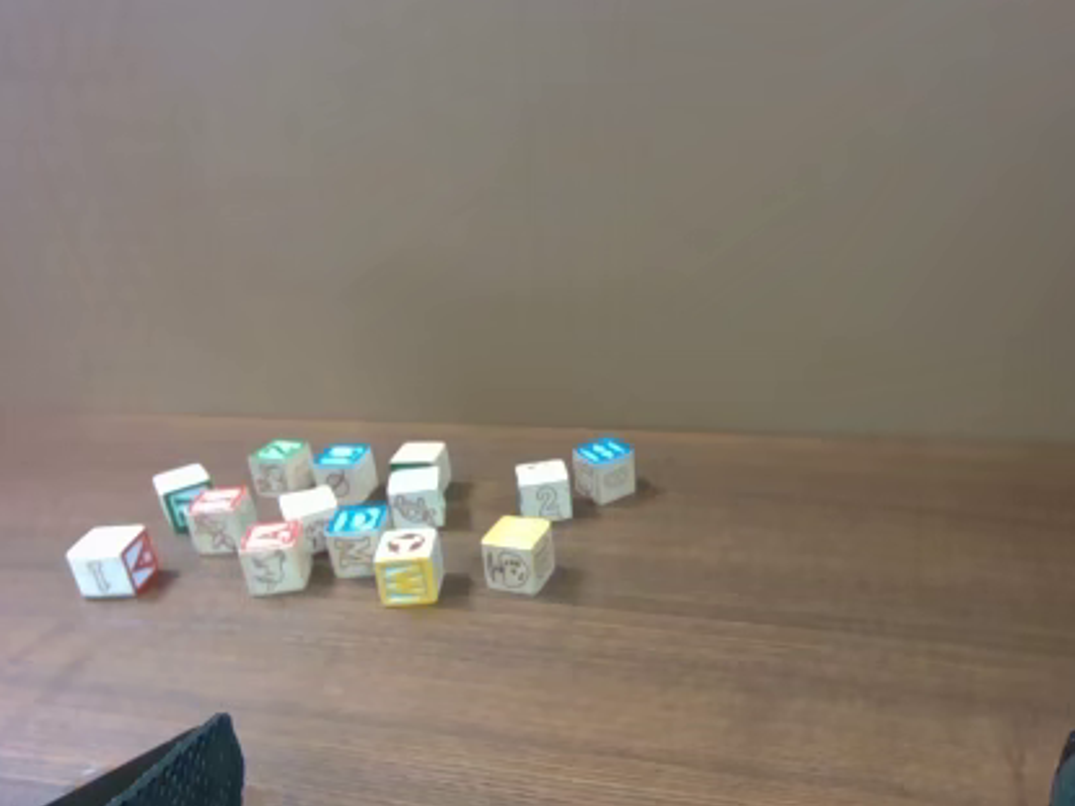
If the cat cube @ column 112, row 558 were picked up and set down at the blue-edged cube @ column 358, row 524, it would have traveled across the image to the right.
The blue-edged cube @ column 358, row 524 is offset from the white wooden cube @ column 273, row 542, in the camera's directions, by 4.4 centimeters to the right, 0.9 centimeters up and 1.1 centimeters forward.
